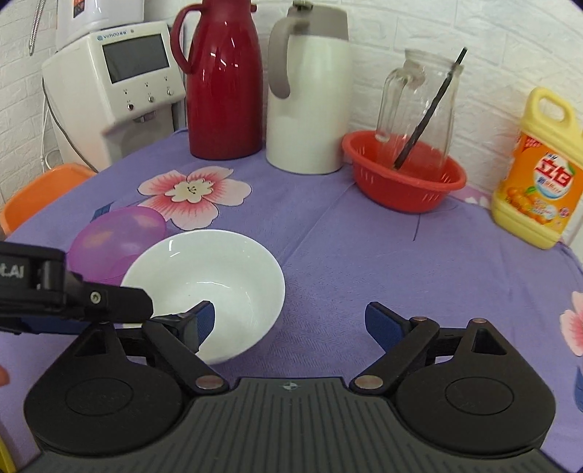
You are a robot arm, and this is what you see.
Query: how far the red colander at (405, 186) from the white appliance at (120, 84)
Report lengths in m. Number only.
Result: 0.539
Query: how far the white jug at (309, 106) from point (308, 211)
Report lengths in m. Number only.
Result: 0.141
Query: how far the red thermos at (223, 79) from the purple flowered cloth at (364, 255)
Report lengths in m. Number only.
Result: 0.326
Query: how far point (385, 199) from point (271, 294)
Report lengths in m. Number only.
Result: 0.221
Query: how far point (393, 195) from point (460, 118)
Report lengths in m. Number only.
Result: 0.221
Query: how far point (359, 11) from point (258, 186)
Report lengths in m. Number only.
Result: 0.348
